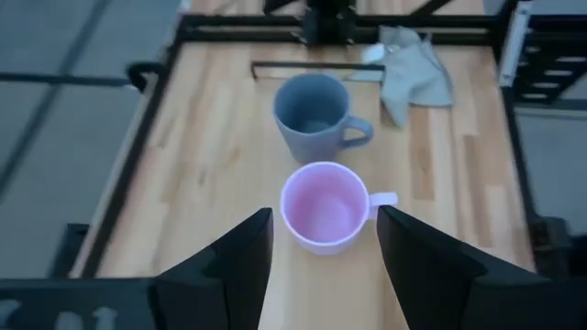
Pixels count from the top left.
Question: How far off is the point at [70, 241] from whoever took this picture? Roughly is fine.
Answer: roughly 817mm

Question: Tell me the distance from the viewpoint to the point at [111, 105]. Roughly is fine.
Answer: roughly 1691mm

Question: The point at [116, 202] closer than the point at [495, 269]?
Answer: nope

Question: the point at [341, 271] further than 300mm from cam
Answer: yep

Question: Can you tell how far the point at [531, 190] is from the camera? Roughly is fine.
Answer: roughly 514mm

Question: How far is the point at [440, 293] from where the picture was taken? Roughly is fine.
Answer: roughly 67mm

